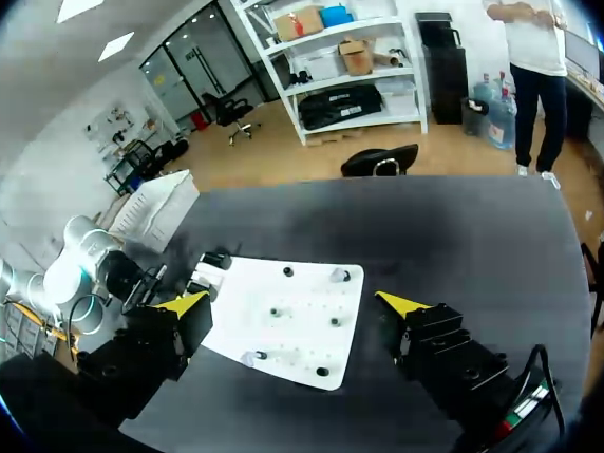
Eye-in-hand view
In camera coordinates, the point at (x=318, y=115) has a depth of 185 cm.
In camera coordinates, the point at (x=249, y=362) has a depth of 21 cm.
In camera coordinates, the point at (x=419, y=227) has a depth of 28 cm.
In camera coordinates, the point at (x=409, y=116) has a depth of 155 cm.
In camera coordinates, the point at (x=418, y=164) has a depth of 139 cm.
In camera coordinates, the point at (x=212, y=51) has a depth of 287 cm.
In this image, the depth of the point at (x=352, y=196) is roughly 37 cm.
